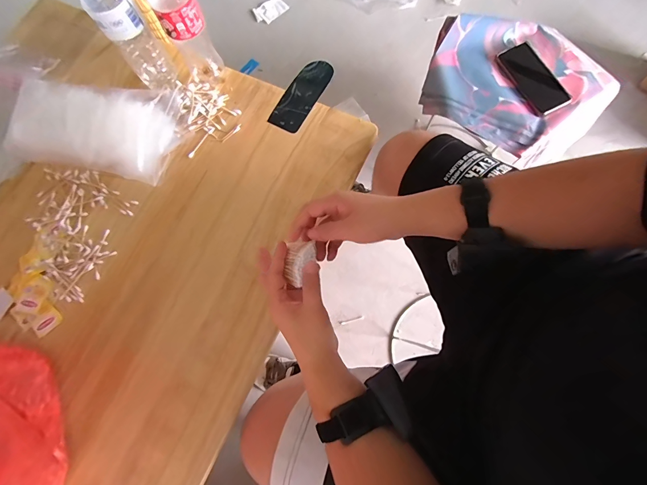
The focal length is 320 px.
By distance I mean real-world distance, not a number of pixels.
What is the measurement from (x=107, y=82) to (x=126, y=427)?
0.590 metres

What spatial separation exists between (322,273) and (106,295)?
61.8cm

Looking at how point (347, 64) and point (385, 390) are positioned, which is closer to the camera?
point (385, 390)

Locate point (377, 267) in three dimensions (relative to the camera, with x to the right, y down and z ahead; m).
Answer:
(0.170, 0.079, 0.994)

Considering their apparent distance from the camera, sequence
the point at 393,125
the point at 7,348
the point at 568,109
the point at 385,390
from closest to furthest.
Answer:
the point at 385,390
the point at 7,348
the point at 568,109
the point at 393,125

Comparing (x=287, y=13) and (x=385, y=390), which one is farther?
(x=287, y=13)

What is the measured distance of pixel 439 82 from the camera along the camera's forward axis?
66.0 cm

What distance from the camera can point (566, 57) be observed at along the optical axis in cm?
66.0

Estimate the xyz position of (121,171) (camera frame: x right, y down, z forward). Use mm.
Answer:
(-333, -117, 525)

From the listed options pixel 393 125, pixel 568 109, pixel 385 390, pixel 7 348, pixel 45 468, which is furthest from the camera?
pixel 393 125

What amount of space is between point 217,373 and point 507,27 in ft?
2.859

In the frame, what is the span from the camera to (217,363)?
47.4 cm

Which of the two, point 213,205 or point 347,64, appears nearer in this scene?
point 213,205

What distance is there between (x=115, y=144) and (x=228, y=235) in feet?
0.737

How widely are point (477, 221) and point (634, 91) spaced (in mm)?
1295

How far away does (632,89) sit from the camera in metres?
1.112

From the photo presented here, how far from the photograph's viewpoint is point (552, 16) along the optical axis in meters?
1.251

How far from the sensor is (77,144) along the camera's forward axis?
502 mm

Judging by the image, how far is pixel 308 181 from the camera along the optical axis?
1.776ft

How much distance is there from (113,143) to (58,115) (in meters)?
0.104

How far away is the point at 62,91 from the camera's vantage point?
0.521 meters

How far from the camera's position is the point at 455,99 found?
0.656 meters

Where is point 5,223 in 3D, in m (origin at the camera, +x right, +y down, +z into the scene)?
(-0.534, -0.031, 0.536)
